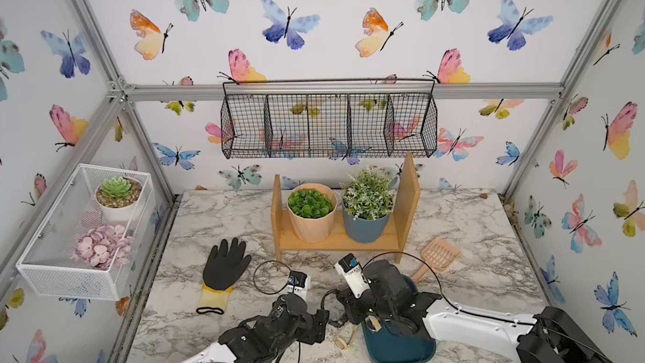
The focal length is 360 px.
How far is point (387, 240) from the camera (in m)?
1.021
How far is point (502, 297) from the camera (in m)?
0.989
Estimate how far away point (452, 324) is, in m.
0.579
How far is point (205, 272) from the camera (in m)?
1.012
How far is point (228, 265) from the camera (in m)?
1.035
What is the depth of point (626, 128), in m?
0.775
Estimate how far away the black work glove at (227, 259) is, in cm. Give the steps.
True size: about 12.8 cm
Opposite edges: (205, 264), (249, 254)
Size in pixels = sqrt((249 - 205)^2 + (264 - 254)^2) = 45 px
Distance = focal length * true size / size in pixels = 360 * 12.8 / 45 = 102.4 cm
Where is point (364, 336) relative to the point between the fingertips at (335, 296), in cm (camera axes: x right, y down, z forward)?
6.9, 9.1, -2.3
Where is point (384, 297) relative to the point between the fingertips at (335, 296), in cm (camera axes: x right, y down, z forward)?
8.9, -3.1, -17.6
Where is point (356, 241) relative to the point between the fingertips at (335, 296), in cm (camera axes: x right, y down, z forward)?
6.6, -13.2, 14.1
